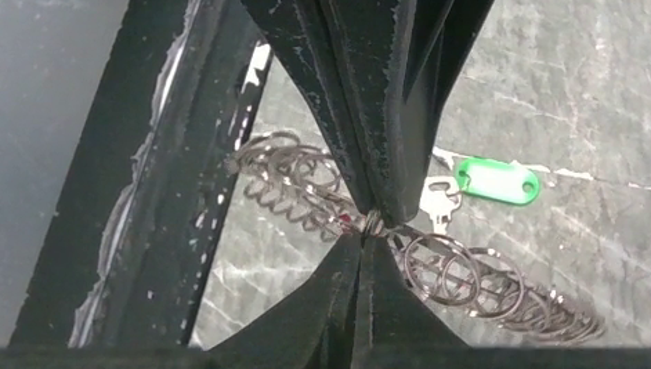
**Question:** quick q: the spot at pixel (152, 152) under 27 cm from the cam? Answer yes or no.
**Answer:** No

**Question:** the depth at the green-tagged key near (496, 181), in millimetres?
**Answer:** About 345 mm from the camera.

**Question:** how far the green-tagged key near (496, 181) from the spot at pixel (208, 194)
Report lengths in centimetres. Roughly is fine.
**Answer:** Just about 18 cm.

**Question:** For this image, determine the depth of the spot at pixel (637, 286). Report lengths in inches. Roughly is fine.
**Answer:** 12 in.

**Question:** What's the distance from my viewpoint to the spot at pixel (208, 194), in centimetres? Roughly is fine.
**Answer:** It's about 40 cm away.

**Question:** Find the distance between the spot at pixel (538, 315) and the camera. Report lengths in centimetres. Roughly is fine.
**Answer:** Its depth is about 32 cm.

